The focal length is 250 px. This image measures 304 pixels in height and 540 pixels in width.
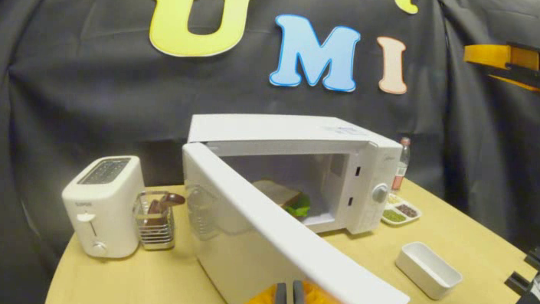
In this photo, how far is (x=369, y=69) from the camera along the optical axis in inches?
35.09

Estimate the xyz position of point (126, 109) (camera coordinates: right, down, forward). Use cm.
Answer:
(-42.5, -15.3, 62.8)

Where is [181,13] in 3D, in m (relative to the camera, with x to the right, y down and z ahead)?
(-0.277, -0.498, 0.612)

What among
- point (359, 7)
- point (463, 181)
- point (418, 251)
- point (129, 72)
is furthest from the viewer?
point (463, 181)

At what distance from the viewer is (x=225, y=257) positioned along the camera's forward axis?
249 millimetres

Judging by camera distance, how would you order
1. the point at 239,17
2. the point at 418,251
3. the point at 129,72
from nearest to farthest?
1. the point at 418,251
2. the point at 129,72
3. the point at 239,17

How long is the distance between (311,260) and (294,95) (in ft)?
2.485

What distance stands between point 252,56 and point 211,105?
22.4 centimetres

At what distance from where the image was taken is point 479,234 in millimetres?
531

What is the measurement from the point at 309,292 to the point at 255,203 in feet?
0.336

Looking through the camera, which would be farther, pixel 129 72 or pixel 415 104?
pixel 415 104

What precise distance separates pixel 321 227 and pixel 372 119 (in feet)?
2.080

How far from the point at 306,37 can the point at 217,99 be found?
39.9cm

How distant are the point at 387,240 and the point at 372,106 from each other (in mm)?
648

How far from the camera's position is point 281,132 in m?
0.475

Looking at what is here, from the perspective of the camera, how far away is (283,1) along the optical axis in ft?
2.336

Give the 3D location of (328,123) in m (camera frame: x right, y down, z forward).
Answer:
(0.150, -0.085, 0.613)

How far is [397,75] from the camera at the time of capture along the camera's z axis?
0.942m

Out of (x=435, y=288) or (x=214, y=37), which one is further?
(x=214, y=37)

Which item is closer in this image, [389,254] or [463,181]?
[389,254]

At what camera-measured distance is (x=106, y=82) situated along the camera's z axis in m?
0.579

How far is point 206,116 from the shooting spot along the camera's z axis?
23.99 inches

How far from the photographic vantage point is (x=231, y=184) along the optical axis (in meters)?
0.232
